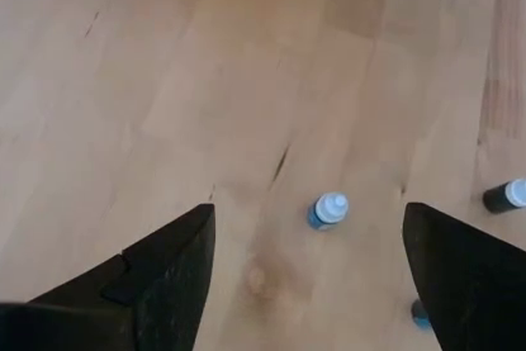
(1) Say how far the tool tip is from the bottle at <522, 191>. Measure in mm. Digits only.
Solution: 217
